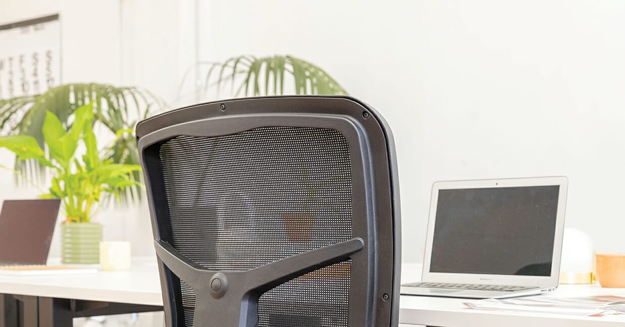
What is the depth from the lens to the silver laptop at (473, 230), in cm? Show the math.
Edge pixels: (400, 285), (558, 285)
True size across the line of sight: about 32.1 cm
Size in the image = 558 - 400 = 158 px
Focal length: about 1430 px
Depth = focal length * true size / size in the image = 1430 * 32.1 / 158 = 290.5 cm
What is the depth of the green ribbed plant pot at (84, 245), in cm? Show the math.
Edge pixels: (60, 240), (102, 240)
True size across the line of sight: about 11.1 cm
Size in the image = 102 - 60 = 42 px
Depth = focal length * true size / size in the image = 1430 * 11.1 / 42 = 377.9 cm
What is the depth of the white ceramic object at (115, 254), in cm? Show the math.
Edge pixels: (99, 255), (131, 255)
True size across the line of sight: about 7.9 cm
Size in the image = 131 - 99 = 32 px
Depth = focal length * true size / size in the image = 1430 * 7.9 / 32 = 353.0 cm
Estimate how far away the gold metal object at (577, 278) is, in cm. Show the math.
Edge pixels: (559, 278), (594, 278)
True size across the line of sight: about 7.3 cm
Size in the image = 594 - 559 = 35 px
Depth = focal length * true size / size in the image = 1430 * 7.3 / 35 = 298.3 cm
